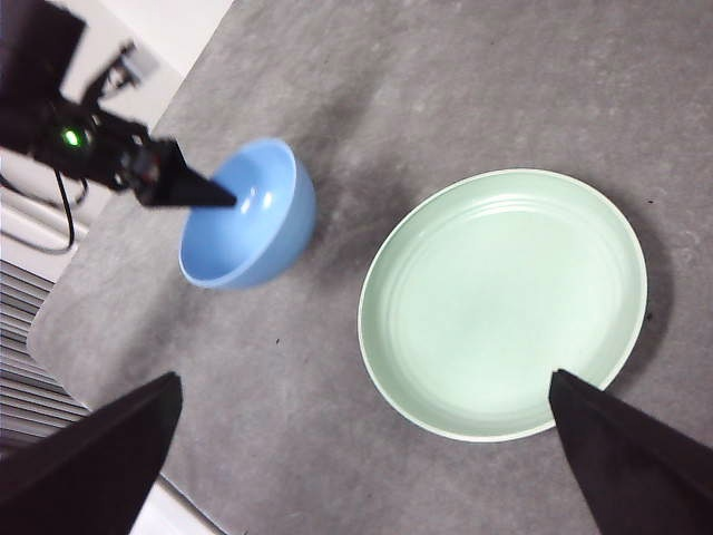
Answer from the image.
**What side-to-side motion aligns the claw with the bowl at pixel (238, 245), in cm?**
left 12

**Relative to my fingertips, how far to the side is the plate at pixel (508, 281), in cm?**
right 10

**How much more must the gripper move forward for its fingers to be level with the bowl at pixel (238, 245), in cm?**
34

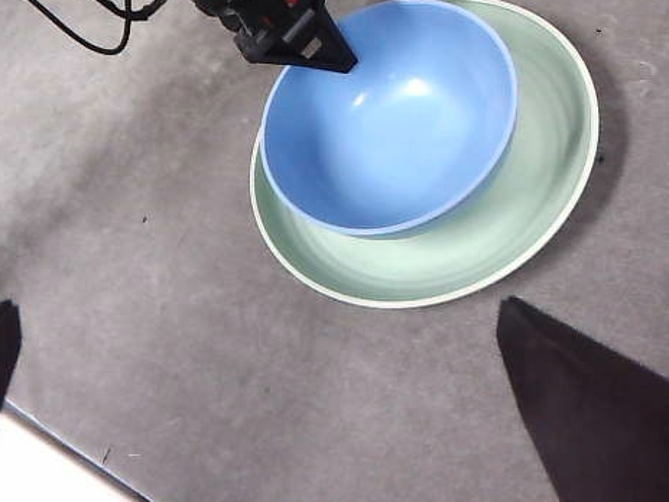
**What side-to-side motion aligns the claw with the bowl at pixel (373, 149), in cm?**
right 7

**How much more must the gripper move forward for its fingers to be level with the bowl at pixel (373, 149), in cm?**
27

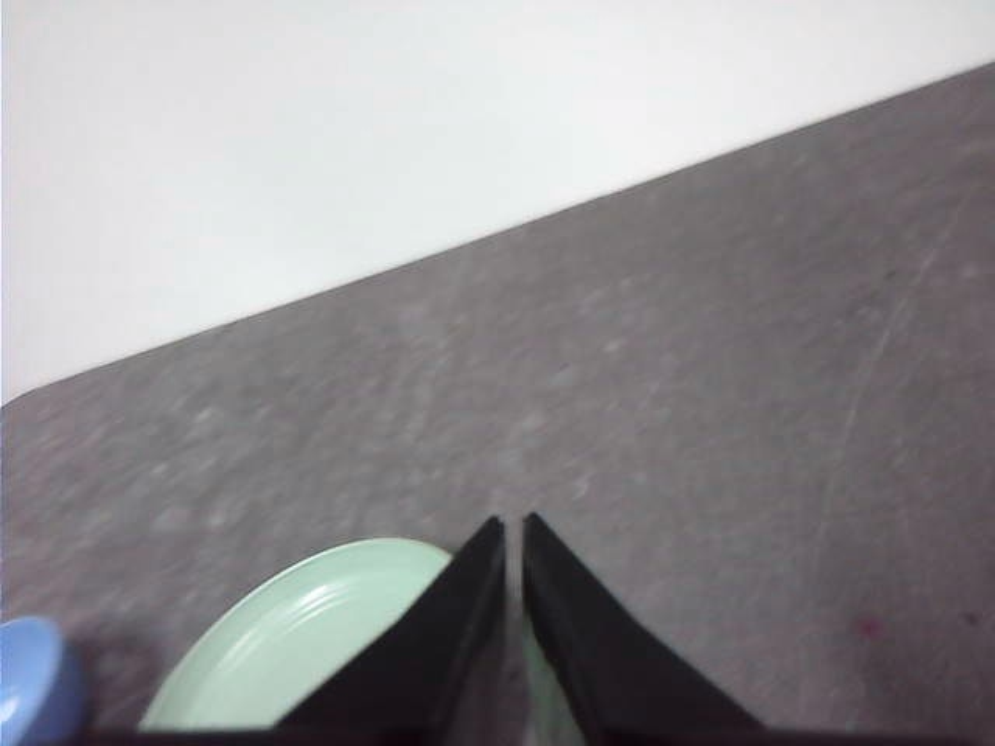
**What side-to-side motion aligns the claw with the bowl at pixel (42, 684), in cm?**
left 25

**How much more must the gripper move forward for its fingers to be level with the bowl at pixel (42, 684), in cm?**
19

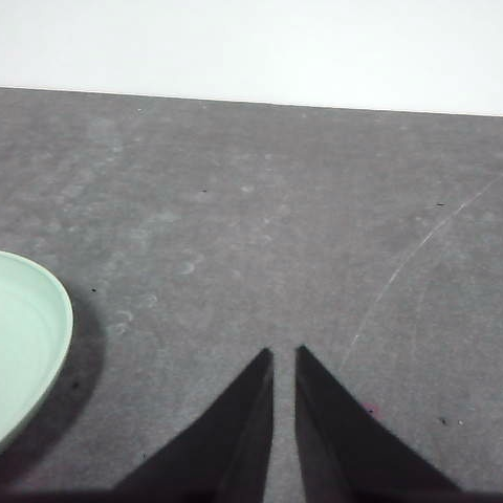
**What side-to-side motion aligns the claw with the plate at pixel (4, 309), in cm?**
left 17

**How much more must the gripper move forward for its fingers to be level with the plate at pixel (4, 309), in cm?**
15

